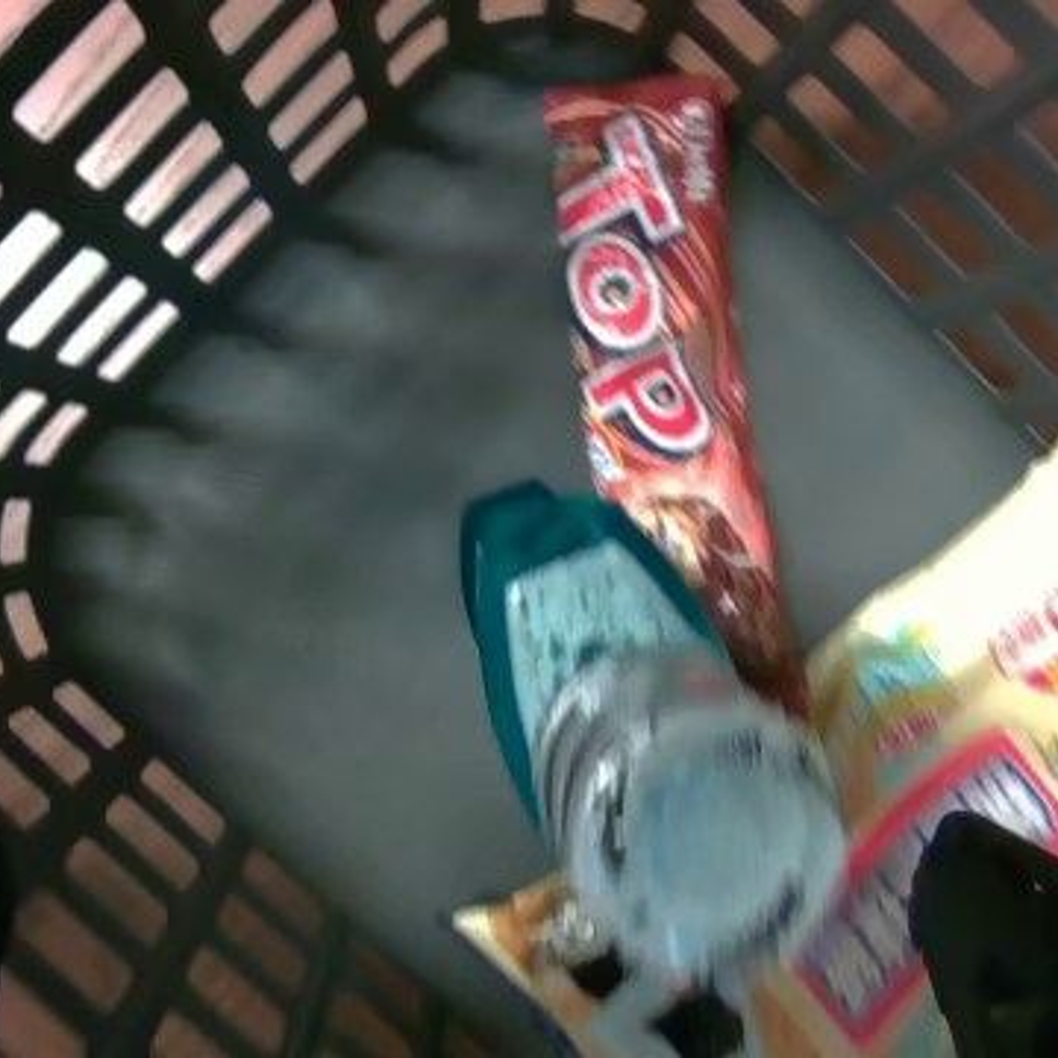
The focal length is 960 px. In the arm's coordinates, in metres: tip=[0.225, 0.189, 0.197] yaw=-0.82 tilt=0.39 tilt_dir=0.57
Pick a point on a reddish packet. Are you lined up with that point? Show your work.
Reddish packet: at (642, 163)
Spot straight below the gripper: (406, 598)
Error right in the image ≈ 0.060 m
Error up in the image ≈ 0.117 m
Image right, in the arm's axes = (cos(yaw), sin(yaw)) = (cos(-0.82), sin(-0.82)) = (0.682, -0.731)
Image up, in the arm's axes = (-sin(yaw), cos(yaw)) = (0.731, 0.682)
Move = error right × image right + error up × image up = 0.060 × (0.682, -0.731) + 0.117 × (0.731, 0.682) = (0.126, 0.036) m
Goal = tip + move = (0.225, 0.189) + (0.126, 0.036) = (0.351, 0.225) m
Distance to move = √(0.126² + 0.036²) = 0.131 m
Lined up (within 0.02 m)? 0.131 ≥ 0.02, so no
